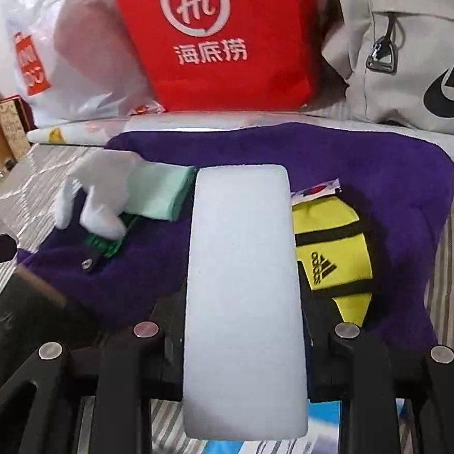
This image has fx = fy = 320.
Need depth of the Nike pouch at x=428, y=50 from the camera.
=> around 9.8 inches
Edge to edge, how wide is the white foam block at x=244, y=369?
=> around 1.2 inches
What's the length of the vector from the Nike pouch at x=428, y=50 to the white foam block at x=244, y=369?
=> around 12.0 inches
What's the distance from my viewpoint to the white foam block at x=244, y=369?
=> around 2.7 inches
